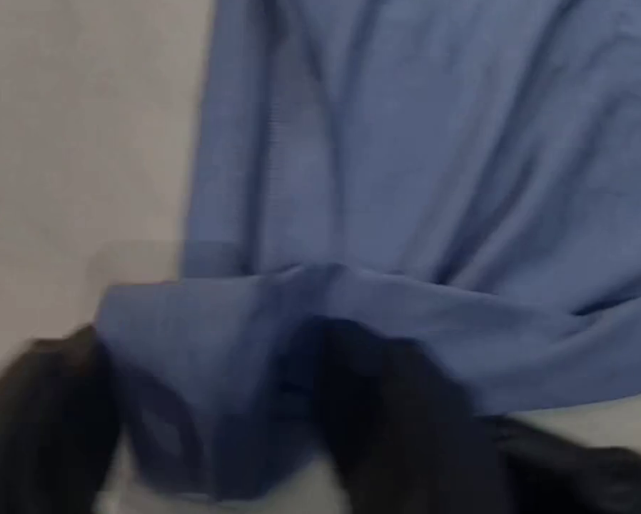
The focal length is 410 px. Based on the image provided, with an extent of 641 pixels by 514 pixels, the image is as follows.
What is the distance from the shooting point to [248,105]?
0.134m

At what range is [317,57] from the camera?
0.147m

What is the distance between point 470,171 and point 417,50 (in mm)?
59

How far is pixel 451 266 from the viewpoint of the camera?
6.45 inches

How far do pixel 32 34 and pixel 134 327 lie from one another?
5.34 inches

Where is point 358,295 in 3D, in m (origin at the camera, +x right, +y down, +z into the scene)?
(0.014, 0.015, 0.154)

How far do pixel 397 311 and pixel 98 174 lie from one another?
118 millimetres

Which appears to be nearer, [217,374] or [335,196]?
[217,374]

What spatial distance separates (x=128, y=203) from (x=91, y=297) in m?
0.032

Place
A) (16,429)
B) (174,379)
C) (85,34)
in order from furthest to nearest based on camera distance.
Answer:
(85,34)
(174,379)
(16,429)

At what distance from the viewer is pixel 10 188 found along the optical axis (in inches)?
4.22

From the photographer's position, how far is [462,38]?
16.9 cm

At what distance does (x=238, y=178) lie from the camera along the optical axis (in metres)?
0.126

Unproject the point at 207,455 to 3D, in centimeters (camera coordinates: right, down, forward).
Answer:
(-3.0, 6.2, 11.4)

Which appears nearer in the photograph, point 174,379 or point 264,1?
point 174,379

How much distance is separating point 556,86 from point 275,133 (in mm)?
143

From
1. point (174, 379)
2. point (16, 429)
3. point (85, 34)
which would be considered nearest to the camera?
point (16, 429)

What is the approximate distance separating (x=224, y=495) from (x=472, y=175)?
0.477ft

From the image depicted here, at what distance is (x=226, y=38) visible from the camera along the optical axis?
0.142m

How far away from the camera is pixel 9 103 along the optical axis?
0.375 ft

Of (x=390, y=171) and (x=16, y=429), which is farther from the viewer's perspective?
(x=390, y=171)

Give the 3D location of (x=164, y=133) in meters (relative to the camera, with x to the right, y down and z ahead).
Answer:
(-0.052, -0.041, 0.125)

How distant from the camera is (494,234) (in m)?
0.166
